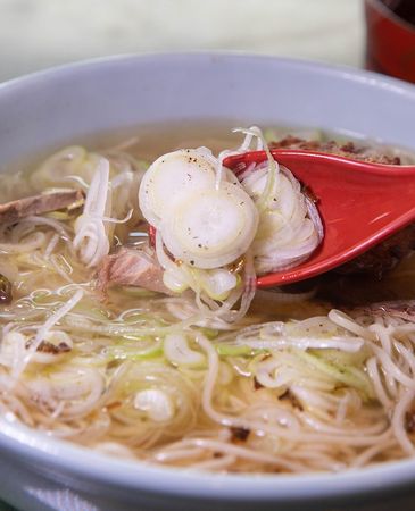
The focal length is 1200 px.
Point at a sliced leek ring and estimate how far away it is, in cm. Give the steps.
Location: (210, 226)
Edges: (166, 245), (255, 207)
Size in the image = sqrt((255 - 166)**2 + (245 - 207)**2) = 97 px
Physical size ~ 2.5 cm
Distance from the camera = focal length * physical size / size in the image = 1200 * 2.5 / 97 = 30.9 cm
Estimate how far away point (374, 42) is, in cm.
44.8
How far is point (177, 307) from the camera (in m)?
0.332
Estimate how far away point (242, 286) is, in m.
0.320
